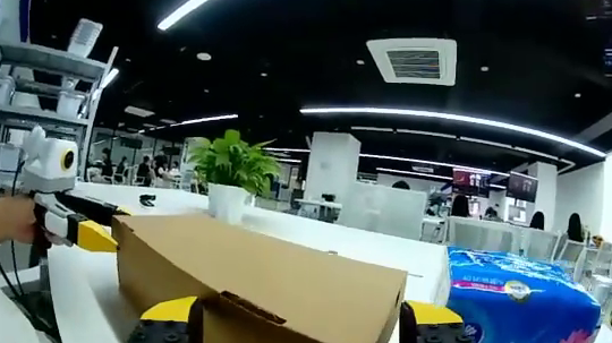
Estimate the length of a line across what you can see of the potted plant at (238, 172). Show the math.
Physical size ≈ 27.8 cm
Opposite edges: (207, 184), (275, 159)
Size in the image = √((275 - 207)² + (184 - 159)²) = 72 px
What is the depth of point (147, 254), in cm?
16.8
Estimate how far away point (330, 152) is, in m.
5.249
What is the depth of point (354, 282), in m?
0.163
